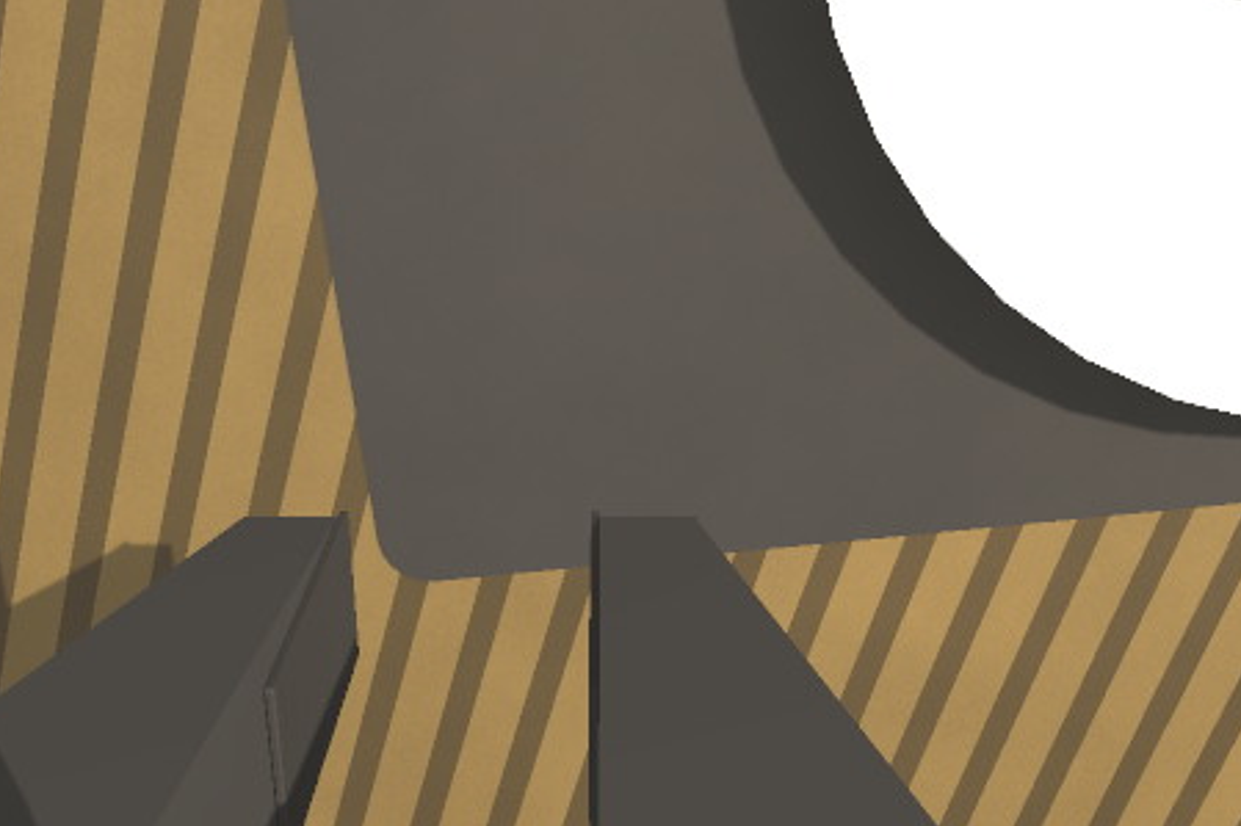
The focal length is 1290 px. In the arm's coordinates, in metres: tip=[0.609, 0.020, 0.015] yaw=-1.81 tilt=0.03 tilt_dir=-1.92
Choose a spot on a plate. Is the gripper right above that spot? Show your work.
Plate: pixel (1156, 40)
Where the gripper would land: (514, 250)
Gap right in the picture: about 0.090 m
Gap up in the picture: about 0.030 m
Picture right, in the arm's axes = (cos(yaw), sin(yaw)) = (cos(-1.81), sin(-1.81)) = (-0.237, -0.972)
Picture up, in the arm's axes = (-sin(yaw), cos(yaw)) = (0.972, -0.237)
Move = gap right * picture right + gap up * picture up = 0.090 * (-0.237, -0.972) + 0.030 * (0.972, -0.237) = (0.008, -0.095) m
Goal = tip + move = (0.609, 0.020) + (0.008, -0.095) = (0.617, -0.075) m
Distance to move = sqrt(0.008^2 + (-0.095)^2) = 0.095 m
Lined up (within 0.02 m)? 0.095 >= 0.02, so no
